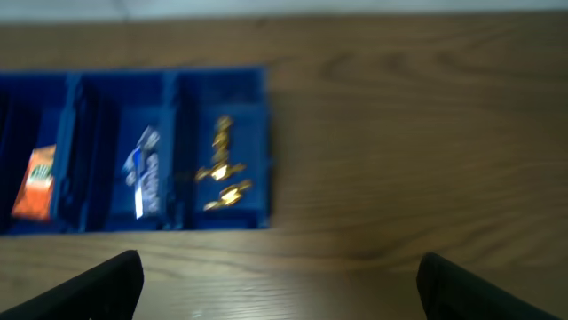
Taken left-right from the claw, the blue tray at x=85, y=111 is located 21.4 cm left.
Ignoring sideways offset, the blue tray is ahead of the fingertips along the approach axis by 21.9 cm.
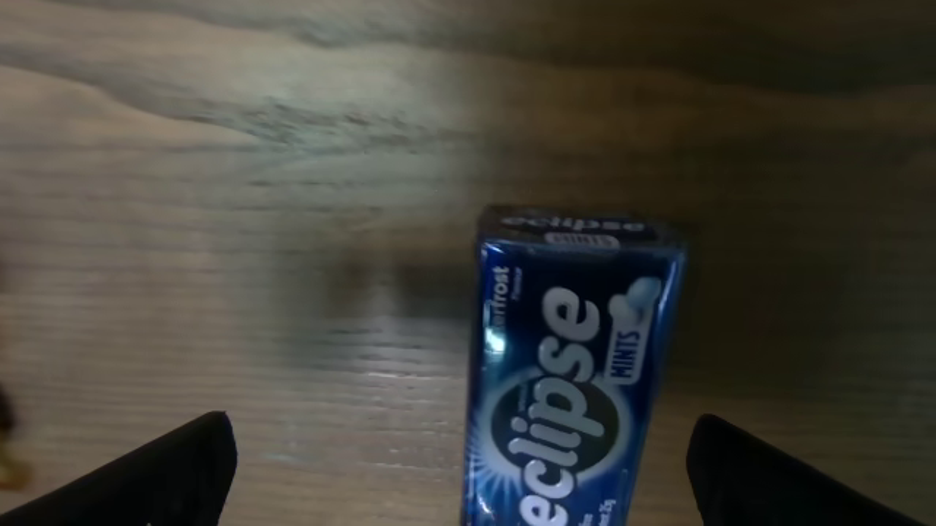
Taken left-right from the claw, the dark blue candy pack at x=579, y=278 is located 2.0 cm right.
